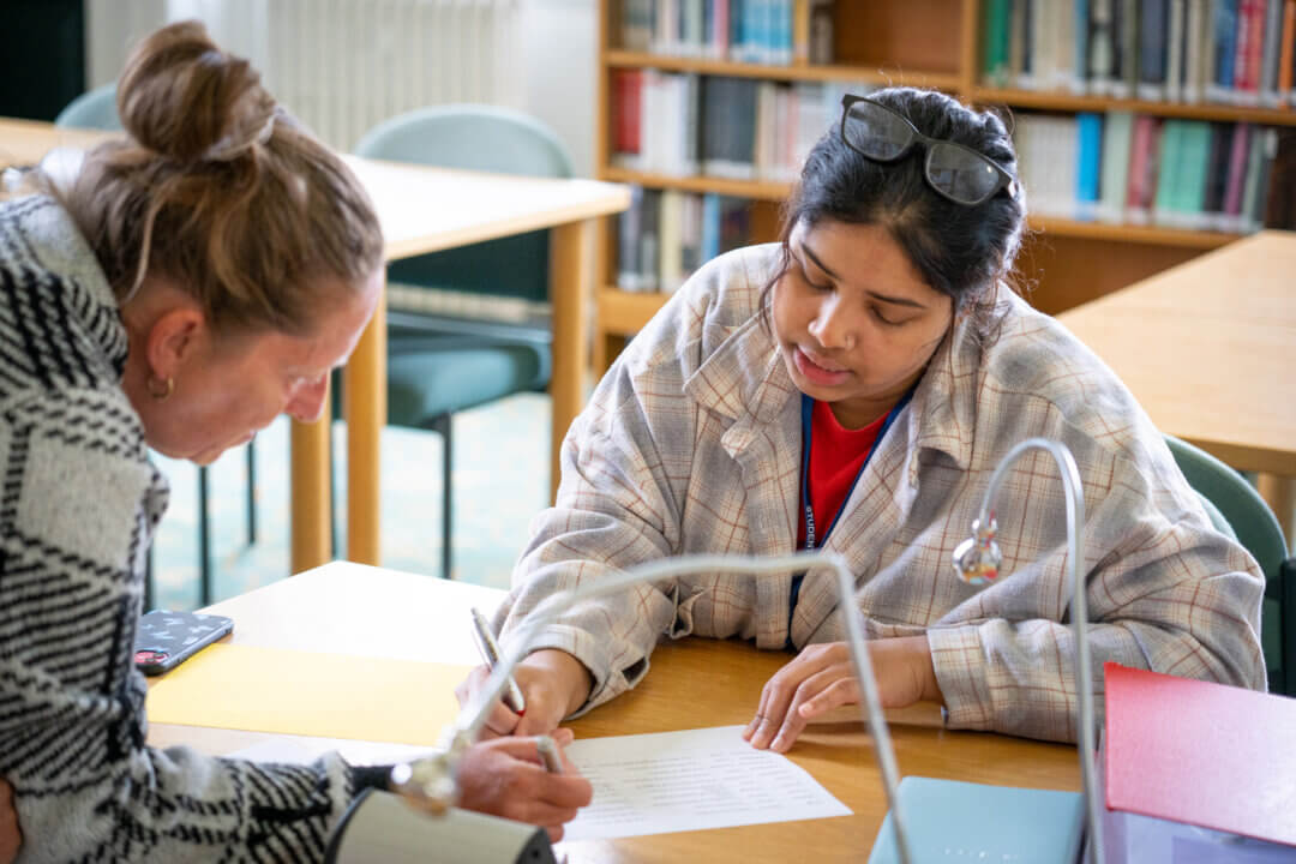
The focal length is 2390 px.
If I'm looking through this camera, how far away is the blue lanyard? around 2.03m
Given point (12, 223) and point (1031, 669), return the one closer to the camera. point (12, 223)
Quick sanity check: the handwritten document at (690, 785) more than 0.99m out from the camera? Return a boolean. true
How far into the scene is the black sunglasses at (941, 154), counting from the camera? around 1.88m
